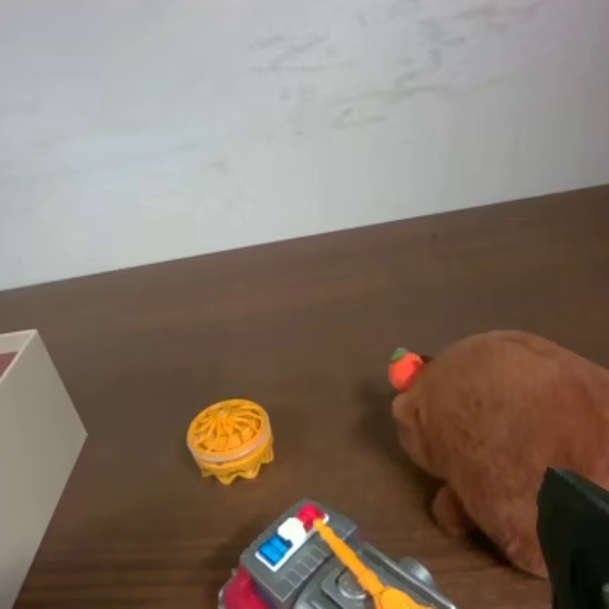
Exceeds 7 centimetres in width: the orange wheel-shaped toy? Reply YES or NO. NO
Now determine: the red fire truck or the brown plush animal, which is farther from the camera? the brown plush animal
